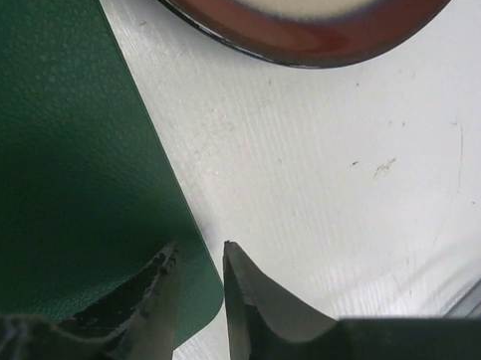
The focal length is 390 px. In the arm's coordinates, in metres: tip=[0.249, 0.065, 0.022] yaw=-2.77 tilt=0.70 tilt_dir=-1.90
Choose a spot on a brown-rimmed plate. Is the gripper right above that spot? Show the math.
Brown-rimmed plate: at (354, 23)
Spot straight below the gripper: (191, 244)
Offset right in the image ~ 0.060 m
Offset up in the image ~ 0.083 m
Image right, in the arm's axes = (cos(yaw), sin(yaw)) = (cos(-2.77), sin(-2.77)) = (-0.932, -0.363)
Image up, in the arm's axes = (-sin(yaw), cos(yaw)) = (0.363, -0.932)
Move = offset right * image right + offset up * image up = 0.060 * (-0.932, -0.363) + 0.083 * (0.363, -0.932) = (-0.026, -0.099) m
New position = tip + move = (0.249, 0.065) + (-0.026, -0.099) = (0.223, -0.034) m
Distance to move = sqrt((-0.026)**2 + (-0.099)**2) = 0.102 m
Lined up (within 0.02 m)? 0.102 >= 0.02, so no
